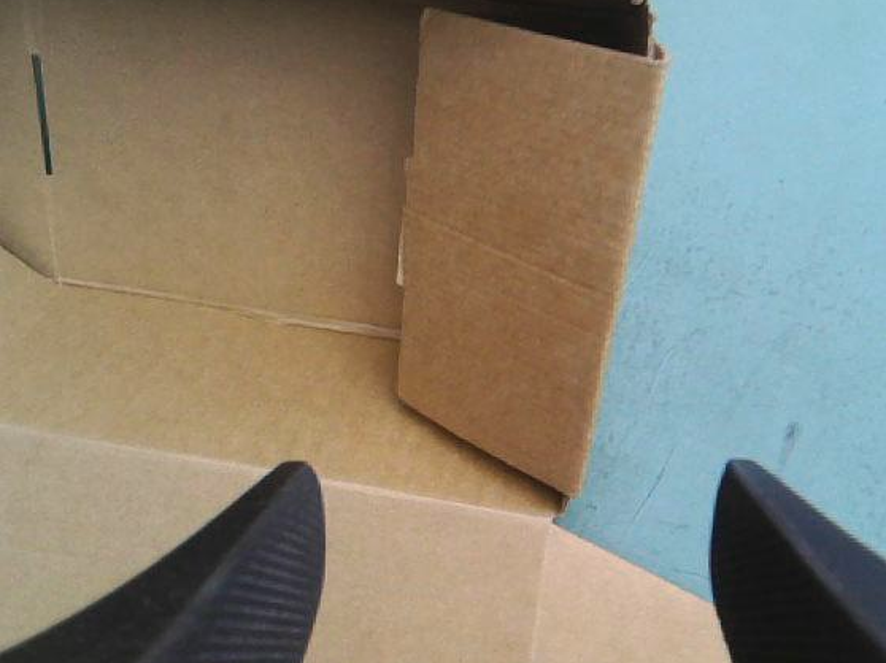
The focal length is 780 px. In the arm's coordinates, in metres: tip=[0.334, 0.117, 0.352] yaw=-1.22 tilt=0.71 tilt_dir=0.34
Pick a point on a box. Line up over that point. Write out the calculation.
Box: pixel (211, 129)
Where the gripper would land: (496, 571)
Offset right in the image: about -0.141 m
Offset up in the image: about 0.199 m
Image right, in the arm's axes = (cos(yaw), sin(yaw)) = (cos(-1.22), sin(-1.22)) = (0.344, -0.939)
Image up, in the arm's axes = (-sin(yaw), cos(yaw)) = (0.939, 0.344)
Move = offset right * image right + offset up * image up = -0.141 * (0.344, -0.939) + 0.199 * (0.939, 0.344) = (0.138, 0.201) m
Target = tip + move = (0.334, 0.117) + (0.138, 0.201) = (0.472, 0.318) m
Length of the move = sqrt(0.138^2 + 0.201^2) = 0.244 m
Already lined up (within 0.02 m)? 0.244 >= 0.02, so no
